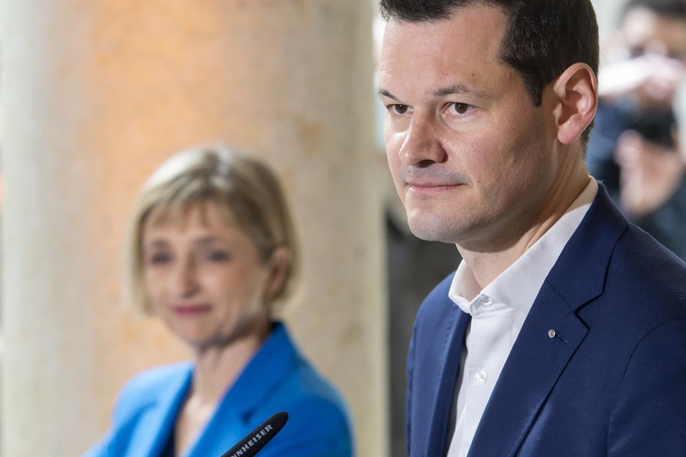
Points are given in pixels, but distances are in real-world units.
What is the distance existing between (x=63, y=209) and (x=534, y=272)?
3.38 metres

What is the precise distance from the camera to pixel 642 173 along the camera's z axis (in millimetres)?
7917

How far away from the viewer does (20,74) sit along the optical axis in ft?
21.3

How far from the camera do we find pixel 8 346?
665 centimetres

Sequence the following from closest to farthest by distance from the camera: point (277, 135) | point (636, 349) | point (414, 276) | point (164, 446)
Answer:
point (636, 349), point (164, 446), point (277, 135), point (414, 276)

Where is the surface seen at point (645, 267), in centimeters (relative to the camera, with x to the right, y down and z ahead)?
(39, 5, 297)

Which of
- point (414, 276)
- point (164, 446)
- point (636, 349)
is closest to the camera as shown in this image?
point (636, 349)

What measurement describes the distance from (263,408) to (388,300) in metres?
4.05

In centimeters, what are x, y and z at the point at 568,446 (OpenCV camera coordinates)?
(28, 27, 287)

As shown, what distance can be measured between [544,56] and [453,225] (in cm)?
25

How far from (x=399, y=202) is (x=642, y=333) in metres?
6.03

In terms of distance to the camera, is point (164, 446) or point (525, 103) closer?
point (525, 103)

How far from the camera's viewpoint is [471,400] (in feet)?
10.7

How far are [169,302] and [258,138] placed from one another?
57.5 inches

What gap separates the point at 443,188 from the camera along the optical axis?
3033mm

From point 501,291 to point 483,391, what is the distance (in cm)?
15

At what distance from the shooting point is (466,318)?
3.51m

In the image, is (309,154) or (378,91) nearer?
(378,91)

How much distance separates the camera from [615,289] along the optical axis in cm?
296

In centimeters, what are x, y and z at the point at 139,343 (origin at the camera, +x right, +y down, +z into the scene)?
(-55, 31, 633)

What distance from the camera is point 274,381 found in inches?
183

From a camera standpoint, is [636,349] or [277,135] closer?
[636,349]

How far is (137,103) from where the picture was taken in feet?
20.7
